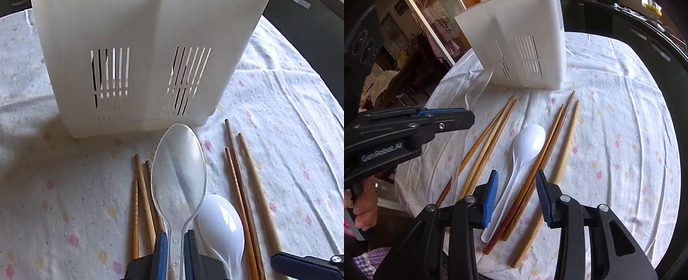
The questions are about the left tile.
How far back from the lens is the white slotted utensil caddy at <147, 27>, in centimetres? 13.3 cm
Which is closer to where the photo was taken from, the surface at <160, 30> or the surface at <16, 201>? the surface at <160, 30>
Report the depth value at the surface at <254, 115>. I need it in centimetres. 26.6 cm
Which sits further from the lens, the surface at <246, 79> or the surface at <118, 143>? the surface at <246, 79>
Could you estimate how far the surface at <23, 169> is from the camera, in centimetres? 18.8 cm
In the actual world, the surface at <23, 169> is how far from the white slotted utensil caddy at <147, 27>, in centimetres? 15.3 cm
